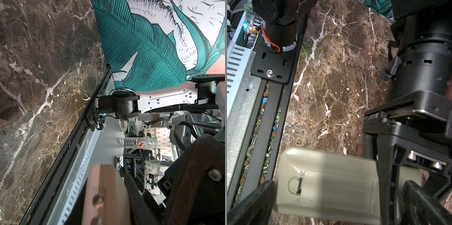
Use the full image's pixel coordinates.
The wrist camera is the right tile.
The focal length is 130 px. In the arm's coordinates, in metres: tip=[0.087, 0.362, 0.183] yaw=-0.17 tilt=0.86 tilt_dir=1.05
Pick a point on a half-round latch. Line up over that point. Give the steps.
Half-round latch: at (294, 186)
Spot straight below the gripper: (334, 186)
Gap right in the picture ≈ -0.028 m
Gap up in the picture ≈ 0.001 m
Picture right, in the arm's axes = (cos(yaw), sin(yaw)) = (cos(-0.17), sin(-0.17)) = (0.986, -0.169)
Picture up, in the arm's axes = (-sin(yaw), cos(yaw)) = (0.169, 0.986)
Move = gap right × picture right + gap up × picture up = -0.028 × (0.986, -0.169) + 0.001 × (0.169, 0.986) = (-0.027, 0.006) m
Target = tip + move = (0.087, 0.362) + (-0.027, 0.006) = (0.060, 0.368) m
Length of the move = √((-0.027)² + 0.006²) = 0.028 m
Lined up already (within 0.02 m)? 0.028 ≥ 0.02, so no
